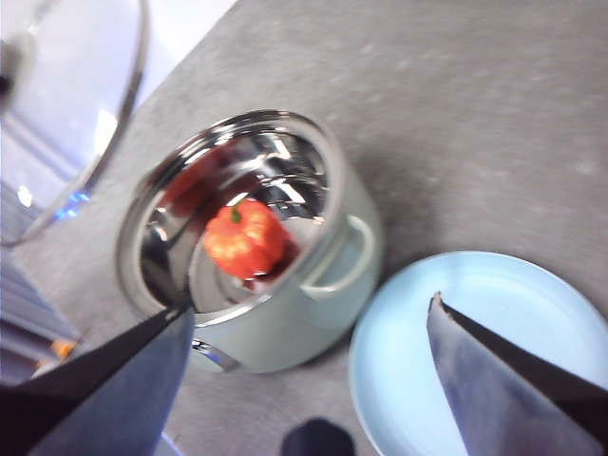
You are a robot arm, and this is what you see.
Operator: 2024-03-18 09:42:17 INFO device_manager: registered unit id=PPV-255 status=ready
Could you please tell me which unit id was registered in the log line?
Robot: PPV-255
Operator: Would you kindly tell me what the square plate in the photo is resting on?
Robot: The plate is round, not square; it's on a grey surface.
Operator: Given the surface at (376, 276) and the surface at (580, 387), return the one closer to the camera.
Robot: the surface at (580, 387)
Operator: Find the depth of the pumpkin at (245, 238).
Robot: 0.400m
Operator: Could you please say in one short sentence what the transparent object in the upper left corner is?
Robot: It appears to be a clear glass lid with a metal rim.
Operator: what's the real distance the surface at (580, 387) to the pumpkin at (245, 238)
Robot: 0.338m
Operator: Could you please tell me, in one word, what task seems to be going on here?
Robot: Cooking
